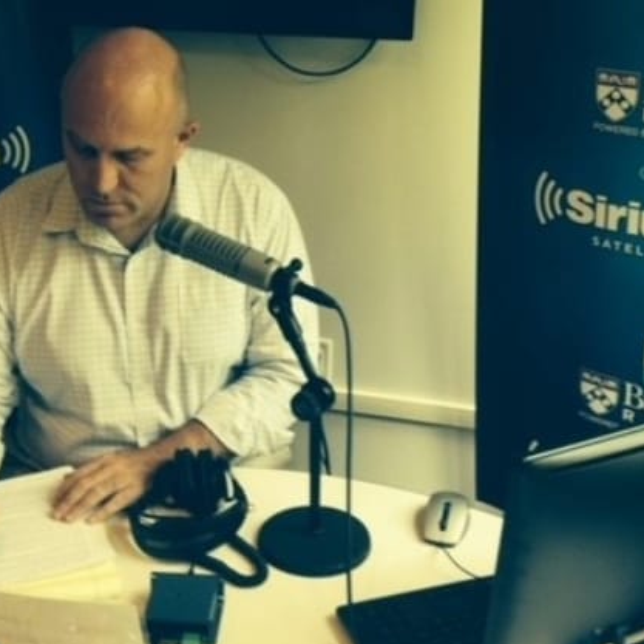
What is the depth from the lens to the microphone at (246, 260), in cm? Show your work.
Edges: (154, 234), (337, 304)
True span across the view ≈ 24.9 cm
Span in the image = √((337 - 154)² + (304 - 234)²) = 196 px
Focal length ≈ 1190 px
Distance = focal length × true span / span in the image = 1190 × 24.9 / 196 = 151.2 cm
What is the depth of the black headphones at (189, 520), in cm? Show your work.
Edges: (126, 515), (248, 515)
True span across the view ≈ 16.5 cm
Span in the image = 248 - 126 = 122 px
Distance = focal length × true span / span in the image = 1190 × 16.5 / 122 = 160.9 cm
